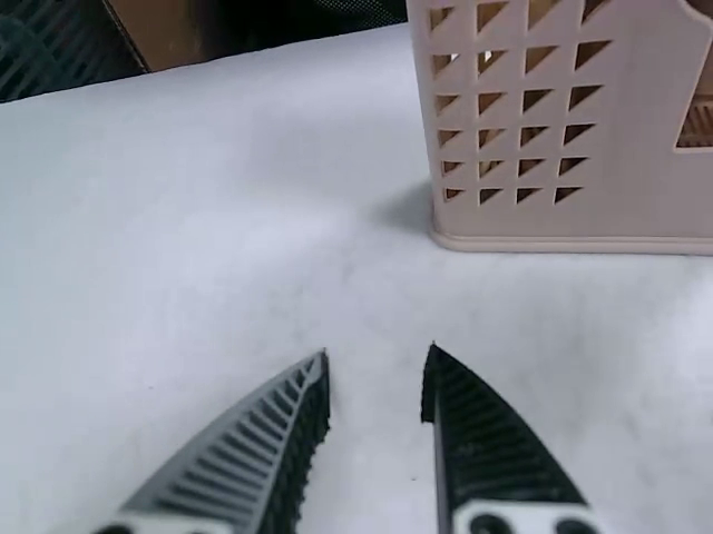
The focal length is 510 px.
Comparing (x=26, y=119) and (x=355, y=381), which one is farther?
(x=26, y=119)

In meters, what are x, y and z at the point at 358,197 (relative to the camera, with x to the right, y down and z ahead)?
(0.006, -0.031, 0.247)

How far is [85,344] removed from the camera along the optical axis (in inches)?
8.86

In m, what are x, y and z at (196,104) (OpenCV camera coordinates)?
(-0.098, -0.104, 0.336)

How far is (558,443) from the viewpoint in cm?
16.5

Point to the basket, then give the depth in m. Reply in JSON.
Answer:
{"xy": [557, 124], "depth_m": 0.158}

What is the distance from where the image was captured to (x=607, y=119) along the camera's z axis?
0.15 meters

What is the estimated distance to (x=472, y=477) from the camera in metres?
0.09

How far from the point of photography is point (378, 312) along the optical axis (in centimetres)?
20.5

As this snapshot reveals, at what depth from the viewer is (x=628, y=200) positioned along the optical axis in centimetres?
17.9

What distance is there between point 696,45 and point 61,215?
300 mm

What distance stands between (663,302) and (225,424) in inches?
6.42

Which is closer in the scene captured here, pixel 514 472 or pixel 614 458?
pixel 514 472

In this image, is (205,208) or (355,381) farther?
(205,208)

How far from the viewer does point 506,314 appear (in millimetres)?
194

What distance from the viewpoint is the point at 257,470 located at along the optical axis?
0.306 ft

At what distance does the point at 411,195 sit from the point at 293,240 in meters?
0.06

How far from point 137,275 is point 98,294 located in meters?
0.02
